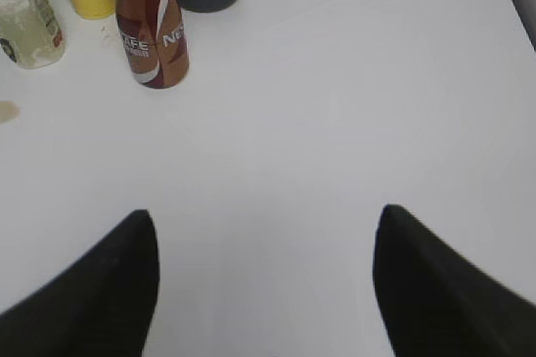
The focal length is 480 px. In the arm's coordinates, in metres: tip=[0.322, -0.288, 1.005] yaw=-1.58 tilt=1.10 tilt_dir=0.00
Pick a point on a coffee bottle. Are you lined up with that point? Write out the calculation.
Coffee bottle: pixel (151, 18)
Spot straight below the gripper: below the picture
Gap right in the picture ≈ -0.095 m
Gap up in the picture ≈ 0.276 m
Picture right, in the arm's axes = (cos(yaw), sin(yaw)) = (cos(-1.58), sin(-1.58)) = (-0.009, -1.000)
Picture up, in the arm's axes = (-sin(yaw), cos(yaw)) = (1.000, -0.009)
Move = gap right × picture right + gap up × picture up = -0.095 × (-0.009, -1.000) + 0.276 × (1.000, -0.009) = (0.277, 0.093) m
Target = tip + move = (0.322, -0.288) + (0.277, 0.093) = (0.599, -0.195) m
Length of the move = √(0.277² + 0.093²) = 0.292 m
Lined up (within 0.02 m)? 0.292 ≥ 0.02, so no
